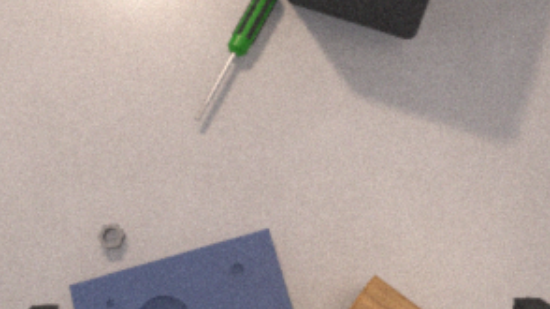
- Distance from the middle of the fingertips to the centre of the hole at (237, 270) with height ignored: 5 centimeters
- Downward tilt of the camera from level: 75 degrees
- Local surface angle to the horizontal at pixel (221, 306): 0 degrees
